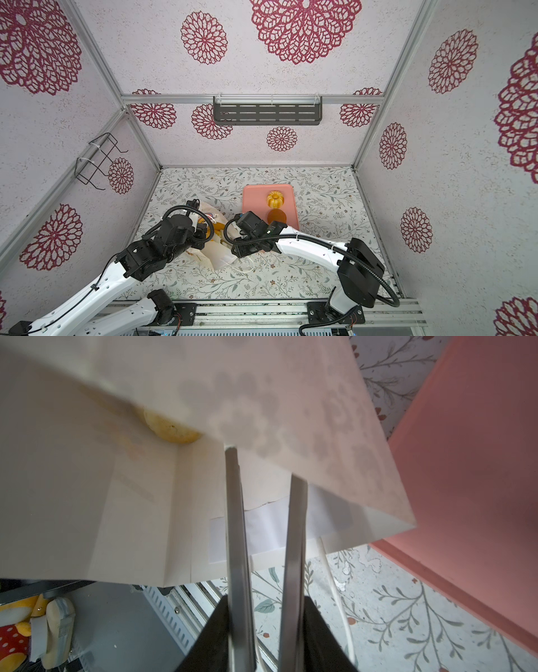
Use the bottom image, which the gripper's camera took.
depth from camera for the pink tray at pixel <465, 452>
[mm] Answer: Around 142 mm
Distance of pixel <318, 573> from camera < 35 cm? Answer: Yes
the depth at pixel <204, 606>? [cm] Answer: Around 27.7 cm
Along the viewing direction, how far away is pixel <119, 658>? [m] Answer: Around 0.401 m
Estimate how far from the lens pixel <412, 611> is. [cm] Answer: Around 16.3 cm
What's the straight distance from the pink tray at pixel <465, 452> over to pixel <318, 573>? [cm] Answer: Around 15.4 cm
